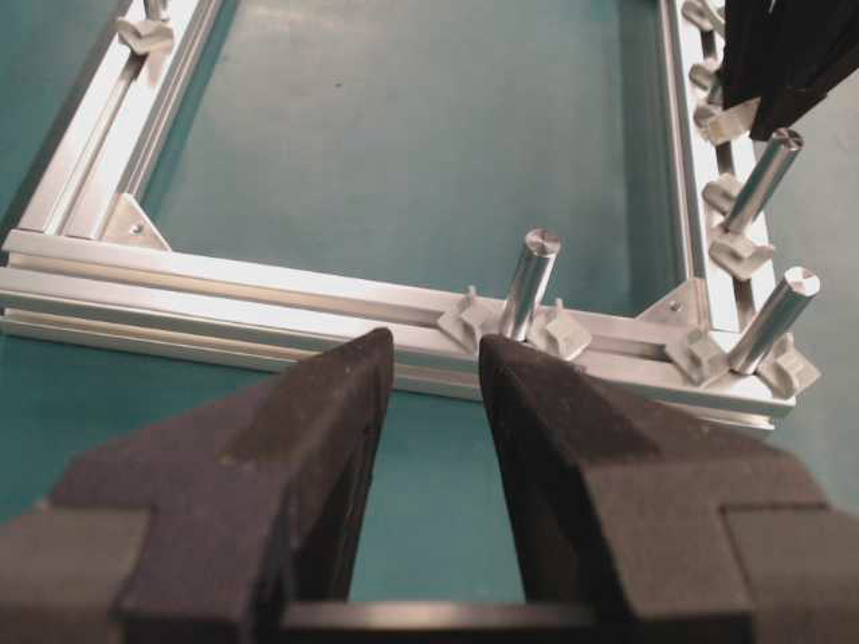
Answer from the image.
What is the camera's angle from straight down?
approximately 35 deg
